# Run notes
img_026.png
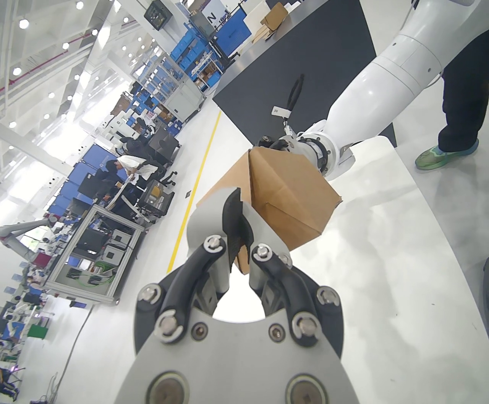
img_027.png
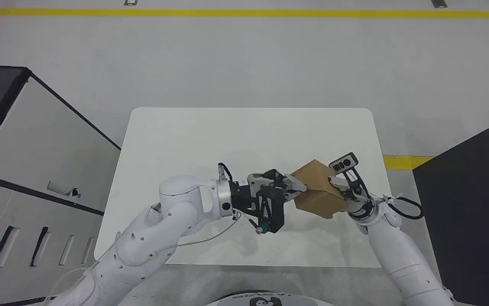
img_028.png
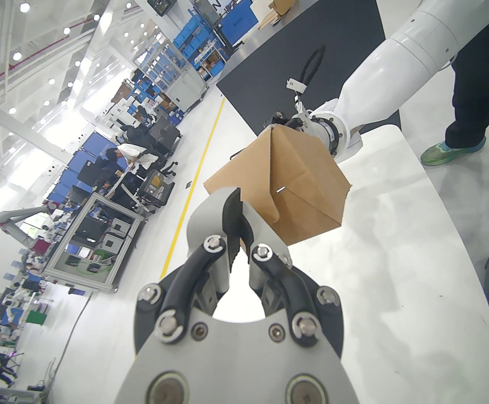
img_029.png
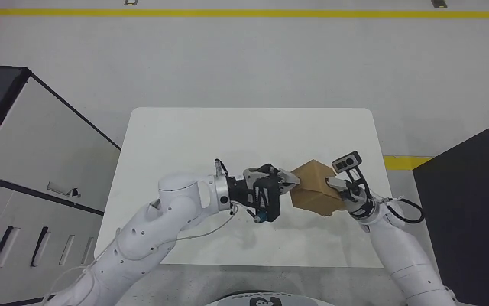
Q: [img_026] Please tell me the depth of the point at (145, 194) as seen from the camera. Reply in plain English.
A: About 288 cm.
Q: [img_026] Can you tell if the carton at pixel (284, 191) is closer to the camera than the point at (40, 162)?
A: yes
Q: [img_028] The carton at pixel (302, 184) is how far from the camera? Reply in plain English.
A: About 13 cm from the camera.
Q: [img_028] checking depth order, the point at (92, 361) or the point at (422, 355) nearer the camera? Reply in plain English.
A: The nearer one is the point at (422, 355).
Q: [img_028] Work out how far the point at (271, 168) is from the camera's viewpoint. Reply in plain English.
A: Depth: 13 cm.
